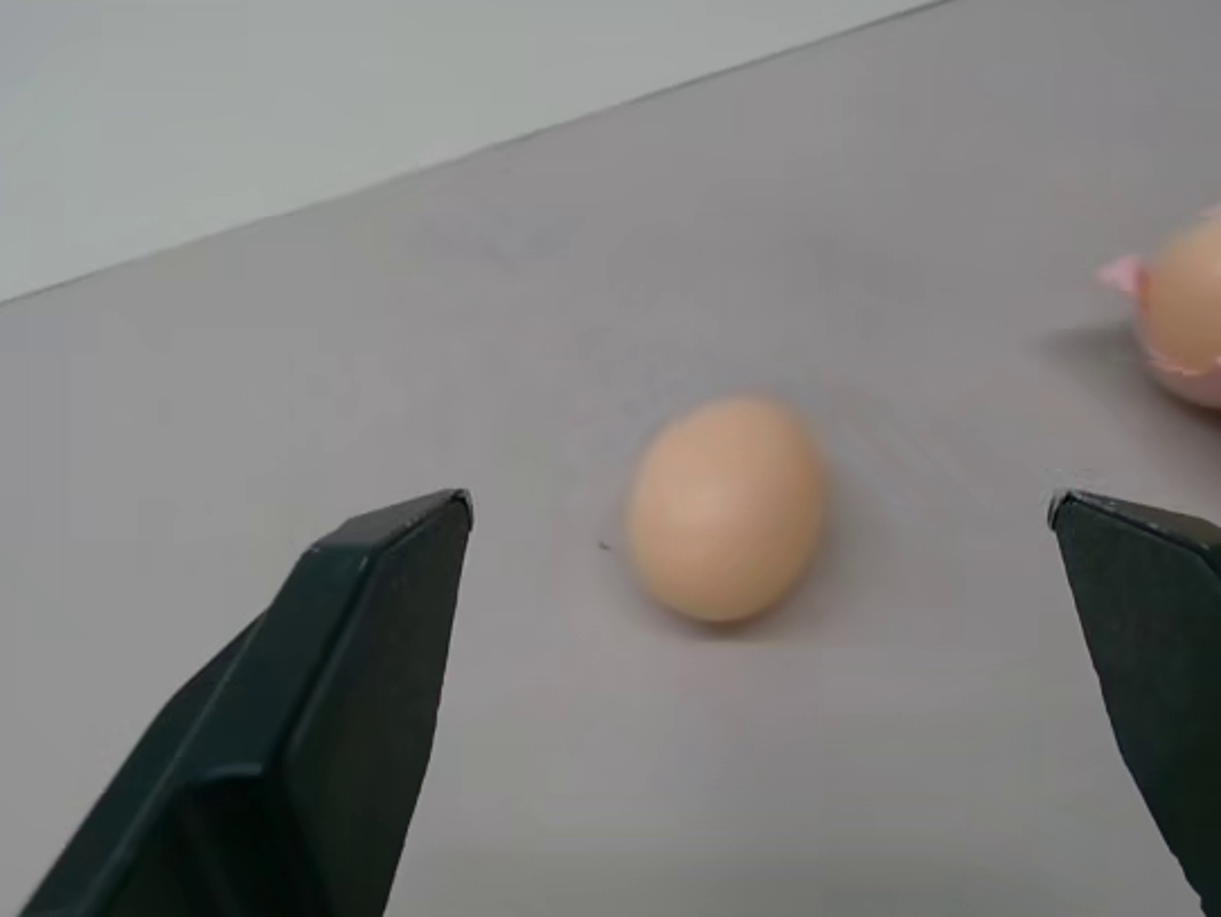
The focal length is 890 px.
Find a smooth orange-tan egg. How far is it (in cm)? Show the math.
Pixel: (731, 485)
Edges: (726, 399), (726, 620)
Apparent size = 620 - 399 = 221 px
Physical size: about 4.6 cm
Distance from the camera = focal length * physical size / apparent size = 890 * 4.6 / 221 = 18.5 cm
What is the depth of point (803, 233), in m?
0.27
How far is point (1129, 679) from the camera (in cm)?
8.7
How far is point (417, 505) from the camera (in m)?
0.09
